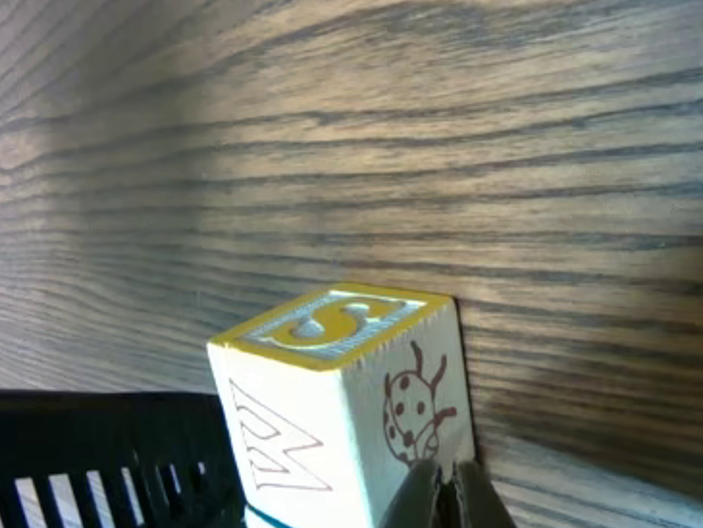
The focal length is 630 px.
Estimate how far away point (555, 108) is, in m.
0.083
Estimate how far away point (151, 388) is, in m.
0.189
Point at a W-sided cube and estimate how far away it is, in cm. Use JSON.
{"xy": [339, 370], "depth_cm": 8.4}
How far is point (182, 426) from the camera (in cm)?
10.8
